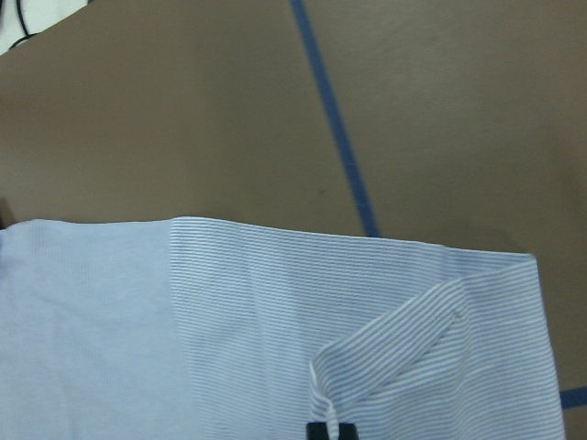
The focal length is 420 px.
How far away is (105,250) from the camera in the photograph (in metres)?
0.338

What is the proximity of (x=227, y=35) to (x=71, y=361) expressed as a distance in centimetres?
28.7

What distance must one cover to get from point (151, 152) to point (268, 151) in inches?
3.97

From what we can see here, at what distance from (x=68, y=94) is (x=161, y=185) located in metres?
0.133

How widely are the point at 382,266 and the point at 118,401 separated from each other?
0.222 metres

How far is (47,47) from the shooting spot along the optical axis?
0.389 m

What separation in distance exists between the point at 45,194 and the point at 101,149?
6.8cm

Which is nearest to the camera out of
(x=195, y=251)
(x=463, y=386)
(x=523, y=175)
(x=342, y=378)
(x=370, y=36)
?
(x=342, y=378)

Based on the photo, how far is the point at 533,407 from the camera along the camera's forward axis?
237mm

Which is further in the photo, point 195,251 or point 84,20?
point 84,20

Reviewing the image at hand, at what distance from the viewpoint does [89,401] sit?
0.328m

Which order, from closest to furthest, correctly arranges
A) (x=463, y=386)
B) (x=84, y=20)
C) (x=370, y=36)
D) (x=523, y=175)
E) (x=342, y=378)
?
(x=342, y=378), (x=463, y=386), (x=523, y=175), (x=370, y=36), (x=84, y=20)

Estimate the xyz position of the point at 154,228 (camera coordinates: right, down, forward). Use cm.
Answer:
(-10.8, 0.8, 32.7)

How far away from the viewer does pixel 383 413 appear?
0.680 feet

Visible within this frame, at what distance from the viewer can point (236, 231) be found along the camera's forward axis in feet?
1.031

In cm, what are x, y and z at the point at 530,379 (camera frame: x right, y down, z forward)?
(13.4, 9.1, 24.0)

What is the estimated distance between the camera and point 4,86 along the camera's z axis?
401 millimetres

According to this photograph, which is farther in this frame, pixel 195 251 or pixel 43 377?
pixel 43 377

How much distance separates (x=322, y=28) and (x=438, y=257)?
0.183m

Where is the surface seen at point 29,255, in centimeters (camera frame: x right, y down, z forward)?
(-22.6, 3.1, 36.1)

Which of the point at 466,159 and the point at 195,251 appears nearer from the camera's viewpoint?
the point at 466,159

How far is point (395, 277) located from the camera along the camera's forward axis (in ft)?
0.907

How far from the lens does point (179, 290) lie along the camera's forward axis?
0.323m
